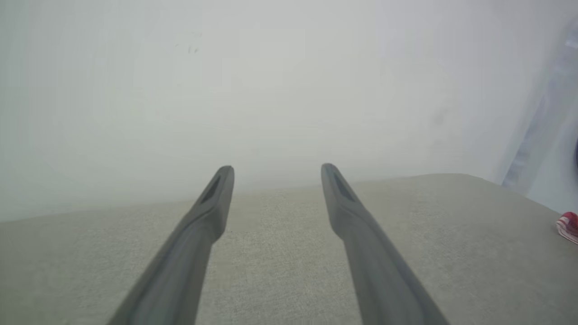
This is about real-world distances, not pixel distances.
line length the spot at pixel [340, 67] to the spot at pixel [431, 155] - 18.5 in
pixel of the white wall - [270, 90]
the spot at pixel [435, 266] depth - 10.5 in
